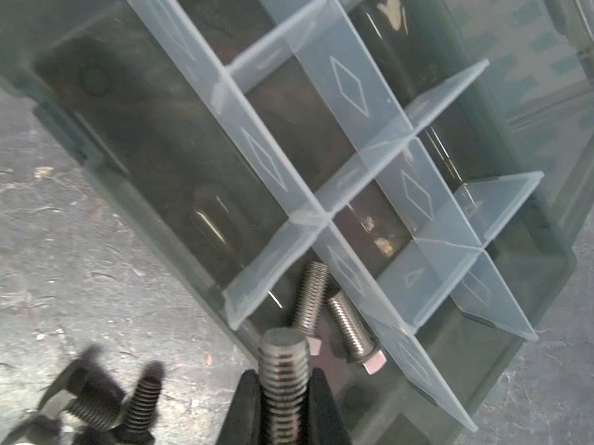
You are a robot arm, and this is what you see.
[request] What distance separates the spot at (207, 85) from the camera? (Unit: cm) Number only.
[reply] 14.2
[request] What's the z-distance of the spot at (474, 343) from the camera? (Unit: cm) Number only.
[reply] 21.3
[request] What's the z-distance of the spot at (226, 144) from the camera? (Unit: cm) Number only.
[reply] 17.4
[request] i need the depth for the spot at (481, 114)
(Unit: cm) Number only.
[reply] 19.2
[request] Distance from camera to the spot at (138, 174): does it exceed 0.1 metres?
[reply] Yes.
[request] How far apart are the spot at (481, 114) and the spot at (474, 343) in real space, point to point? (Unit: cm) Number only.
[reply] 14.5
